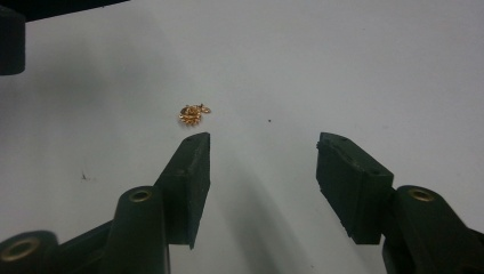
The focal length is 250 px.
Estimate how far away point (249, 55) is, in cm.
20.9
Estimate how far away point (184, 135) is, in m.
0.16
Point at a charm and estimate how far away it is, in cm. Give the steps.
Position in the image: (193, 114)
Edge pixels: (183, 123), (202, 104)
Size in pixels = sqrt((202 - 183)^2 + (123 - 104)^2) = 27 px
Physical size ≈ 2.0 cm
Distance from the camera = focal length * physical size / size in pixels = 250 * 2.0 / 27 = 18.5 cm
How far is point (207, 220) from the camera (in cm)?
13.1
